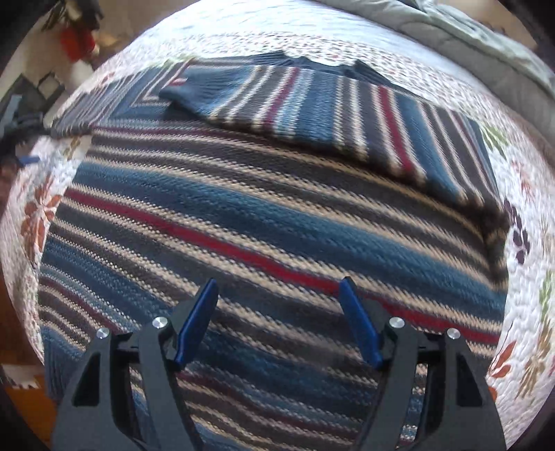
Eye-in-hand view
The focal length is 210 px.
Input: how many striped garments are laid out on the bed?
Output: just one
Input: Give me the depth of point (x=442, y=139). Answer in mm. Answer in a sentence.
Output: Point (x=442, y=139) sits about 168mm away.
Input: Is the camera more than 80mm away from the striped knit sweater at pixel (x=263, y=215)? Return a boolean.
Output: true
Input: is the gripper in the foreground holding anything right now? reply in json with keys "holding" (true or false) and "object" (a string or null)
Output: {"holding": false, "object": null}
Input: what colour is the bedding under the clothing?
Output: it's mostly white with a floral pattern in reddish brown and other colours.
